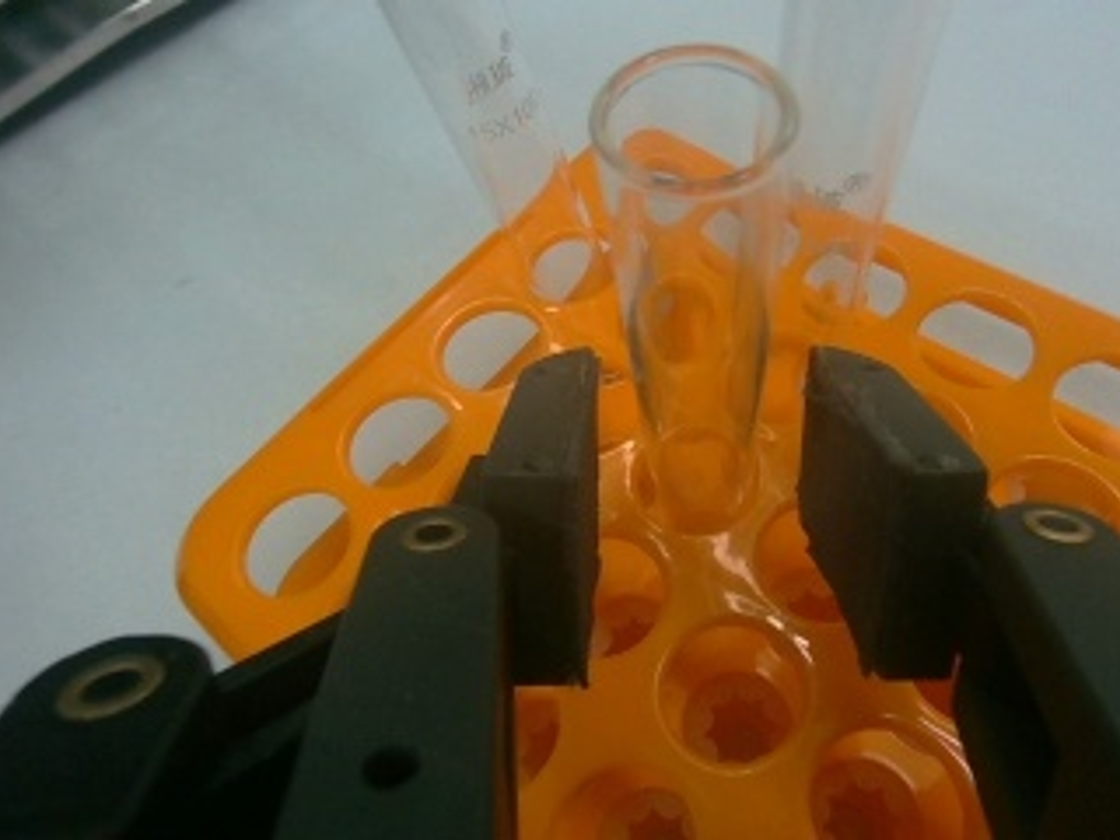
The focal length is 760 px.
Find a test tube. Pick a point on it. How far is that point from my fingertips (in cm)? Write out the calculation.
Where the fingertips would meet: pixel (706, 464), depth ≈ 11.2 cm
Test tube: pixel (484, 78), depth ≈ 10.1 cm
Ahead = object depth − fingertip depth = 10.1 − 11.2 = -1.1 cm
Right of the fingertips ≈ -3.0 cm
Down from the fingertips ≈ -5.2 cm
Total distance = √(ahead² + right² + down²) = √((-1.1)² + (-3.0)² + (-5.2)²) = 6.1 cm
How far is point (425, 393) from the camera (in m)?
0.130
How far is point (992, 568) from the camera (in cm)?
6.8
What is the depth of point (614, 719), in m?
0.098
